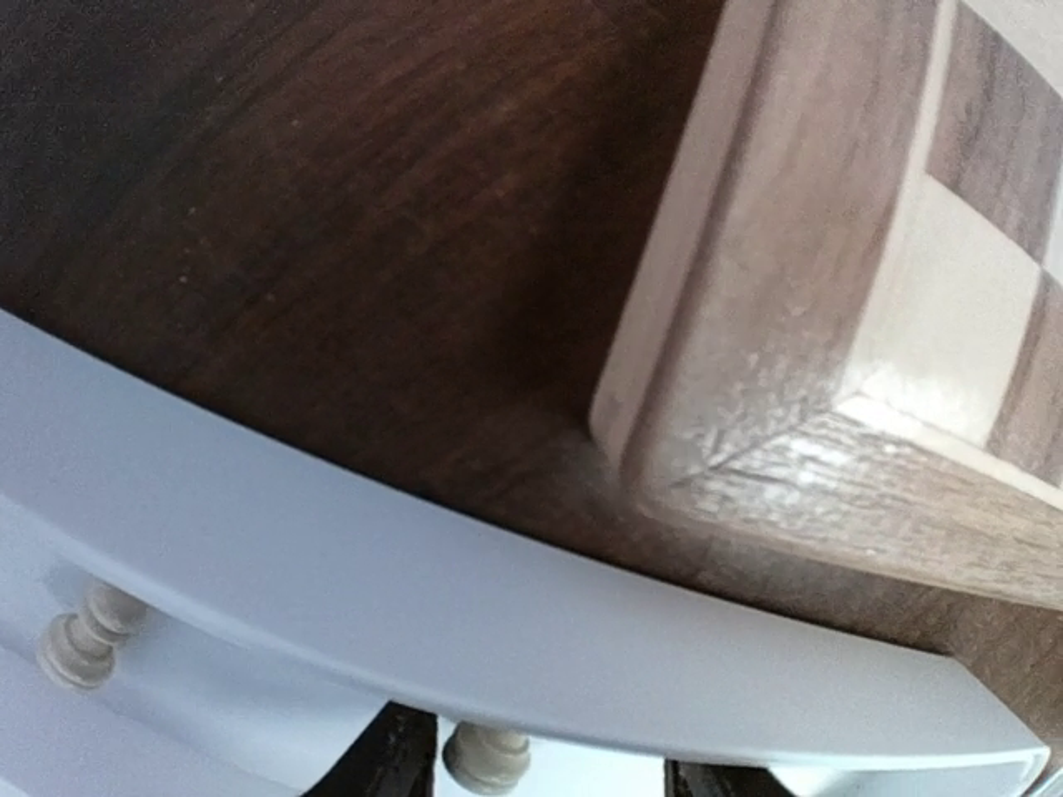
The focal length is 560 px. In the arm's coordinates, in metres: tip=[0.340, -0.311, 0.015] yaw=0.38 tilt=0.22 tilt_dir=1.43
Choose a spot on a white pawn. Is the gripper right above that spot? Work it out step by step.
White pawn: pixel (489, 759)
Going straight down, the gripper lands at: (548, 681)
Error right in the image ≈ -0.013 m
Error up in the image ≈ -0.010 m
Image right, in the arm's axes = (cos(yaw), sin(yaw)) = (cos(0.38), sin(0.38)) = (0.929, 0.371)
Image up, in the arm's axes = (-sin(yaw), cos(yaw)) = (-0.371, 0.929)
Move = error right × image right + error up × image up = -0.013 × (0.929, 0.371) + (-0.010) × (-0.371, 0.929) = (-0.008, -0.014) m
Goal = tip + move = (0.340, -0.311) + (-0.008, -0.014) = (0.332, -0.325) m
Length of the move = √((-0.008)² + (-0.014)²) = 0.016 m
Lined up (within 0.02 m)? 0.016 < 0.02, so yes
